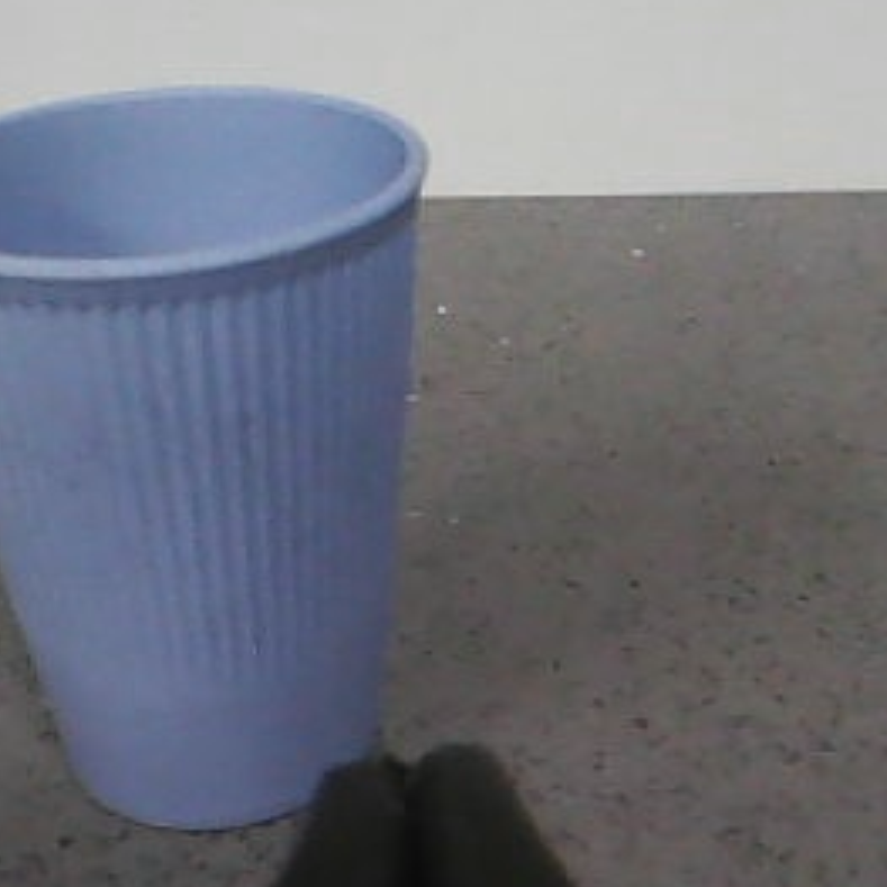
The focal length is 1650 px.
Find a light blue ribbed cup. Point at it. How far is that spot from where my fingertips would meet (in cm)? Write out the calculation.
Where the fingertips would meet: at (427, 879), depth ≈ 11.7 cm
Light blue ribbed cup: at (160, 278), depth ≈ 21.6 cm
Forward = object depth - fingertip depth = 21.6 - 11.7 = 9.9 cm
Right of the fingertips ≈ -3.4 cm
Down from the fingertips ≈ -5.2 cm
Distance = sqrt(forward^2 + right^2 + down^2) = sqrt(9.9^2 + (-3.4)^2 + (-5.2)^2) = 11.7 cm
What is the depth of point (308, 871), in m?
0.094
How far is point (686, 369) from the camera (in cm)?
42.5
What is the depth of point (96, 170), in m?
0.289
